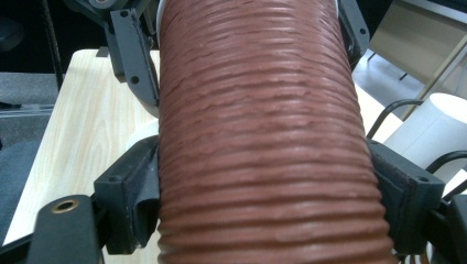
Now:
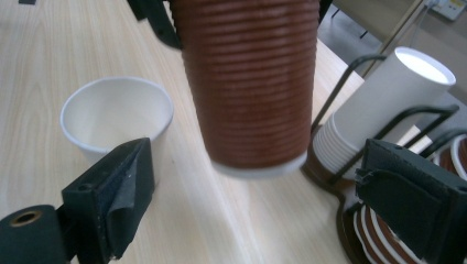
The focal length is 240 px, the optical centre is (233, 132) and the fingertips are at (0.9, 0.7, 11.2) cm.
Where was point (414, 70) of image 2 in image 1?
[450, 116]
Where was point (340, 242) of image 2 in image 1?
out of view
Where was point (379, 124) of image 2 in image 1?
[422, 166]
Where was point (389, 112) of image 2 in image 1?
[430, 156]
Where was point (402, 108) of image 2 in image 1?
[443, 152]
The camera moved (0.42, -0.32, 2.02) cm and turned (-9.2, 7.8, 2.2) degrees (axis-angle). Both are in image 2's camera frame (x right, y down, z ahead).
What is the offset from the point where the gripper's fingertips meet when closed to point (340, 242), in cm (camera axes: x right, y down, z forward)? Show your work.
Same point in image 1: out of view, so can't triangulate
Estimated depth: about 24.0 cm
Right of the camera: about 10.9 cm
Down from the camera: about 11.2 cm
From the fingertips = (right, down, depth) - fingertips = (10.9, 11.2, 24.0) - (0.9, 0.7, 11.2) = (10.0, 10.5, 12.8) cm
Between the fingers? no
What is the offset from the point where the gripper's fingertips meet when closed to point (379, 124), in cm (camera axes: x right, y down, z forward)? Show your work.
Same point in image 1: (422, 166)
Lens distortion: small
Corrected for the turn = (422, 166) rotated by (9.2, -7.8, -2.2) degrees = (373, 120)
Disparity in x = 373 - 379 = -6 px, too small to triangulate
Estimated depth: about 22.4 cm
Right of the camera: about 13.8 cm
Down from the camera: about -0.7 cm
From the fingertips = (right, down, depth) - fingertips = (13.8, -0.7, 22.4) - (0.9, 0.7, 11.2) = (12.9, -1.4, 11.2) cm
Between the fingers? no
